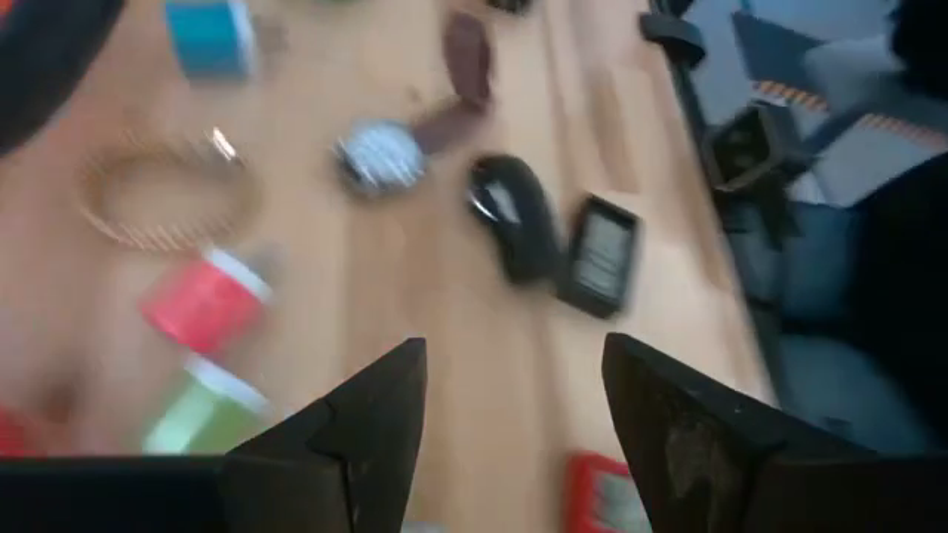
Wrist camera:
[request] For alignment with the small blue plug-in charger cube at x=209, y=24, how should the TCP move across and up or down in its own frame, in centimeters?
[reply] 13.3 left, 8.7 up
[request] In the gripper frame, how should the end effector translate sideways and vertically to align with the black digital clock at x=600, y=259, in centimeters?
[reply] 5.4 right, 2.5 down
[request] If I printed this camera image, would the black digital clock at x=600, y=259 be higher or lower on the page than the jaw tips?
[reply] higher
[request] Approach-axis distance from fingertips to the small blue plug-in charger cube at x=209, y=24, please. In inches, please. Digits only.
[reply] 5.7
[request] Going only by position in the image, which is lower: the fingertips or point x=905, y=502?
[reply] point x=905, y=502
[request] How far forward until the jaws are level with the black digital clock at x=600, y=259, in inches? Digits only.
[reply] 5.6
